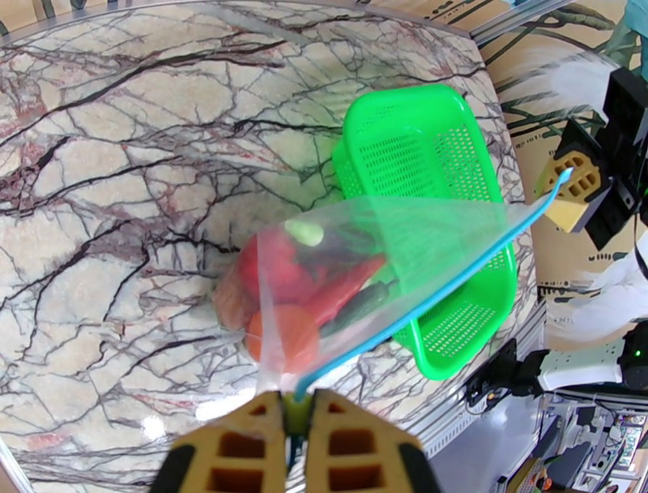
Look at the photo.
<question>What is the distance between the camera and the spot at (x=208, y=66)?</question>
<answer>377mm.</answer>
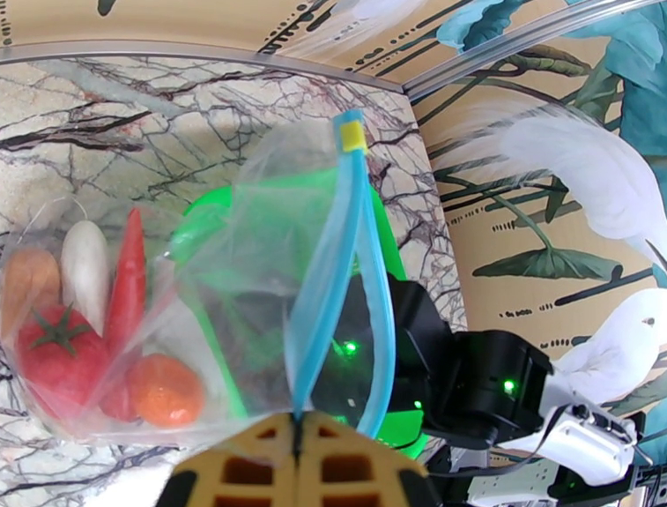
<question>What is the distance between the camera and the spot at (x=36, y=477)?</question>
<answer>200mm.</answer>
